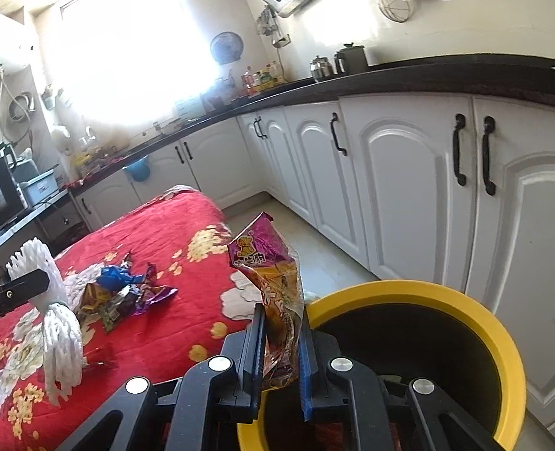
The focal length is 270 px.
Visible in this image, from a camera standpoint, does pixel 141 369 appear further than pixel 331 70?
No

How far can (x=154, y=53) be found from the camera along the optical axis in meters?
1.804

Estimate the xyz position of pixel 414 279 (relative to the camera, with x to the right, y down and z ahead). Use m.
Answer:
(0.380, 0.142, 0.660)

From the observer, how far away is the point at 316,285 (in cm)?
107.5

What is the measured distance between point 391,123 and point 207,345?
0.532 metres

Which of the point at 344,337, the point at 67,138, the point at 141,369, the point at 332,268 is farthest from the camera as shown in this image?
the point at 67,138

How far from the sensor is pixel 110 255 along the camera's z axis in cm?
50.8

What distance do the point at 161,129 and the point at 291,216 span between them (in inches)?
52.15

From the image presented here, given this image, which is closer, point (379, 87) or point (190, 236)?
point (190, 236)

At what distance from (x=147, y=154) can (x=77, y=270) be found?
129.7 centimetres

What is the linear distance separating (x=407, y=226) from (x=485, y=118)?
14.28 inches

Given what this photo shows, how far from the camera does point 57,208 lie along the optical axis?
139.9 centimetres

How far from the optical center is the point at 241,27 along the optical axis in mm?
1924

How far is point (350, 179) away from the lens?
2.572 ft

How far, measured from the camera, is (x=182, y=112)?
2.048 metres

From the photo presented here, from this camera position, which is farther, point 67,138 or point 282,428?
point 67,138

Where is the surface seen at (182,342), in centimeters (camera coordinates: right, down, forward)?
(-9.6, 11.5, 23.8)

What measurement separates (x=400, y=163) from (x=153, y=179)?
1575 millimetres

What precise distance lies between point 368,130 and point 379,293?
0.445 m

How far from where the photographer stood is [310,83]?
1232mm

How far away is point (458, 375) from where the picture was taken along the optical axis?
0.754 feet

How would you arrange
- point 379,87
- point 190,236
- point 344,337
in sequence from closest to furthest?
1. point 344,337
2. point 190,236
3. point 379,87

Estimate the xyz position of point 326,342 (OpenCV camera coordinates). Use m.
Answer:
(0.017, 0.041, 0.086)
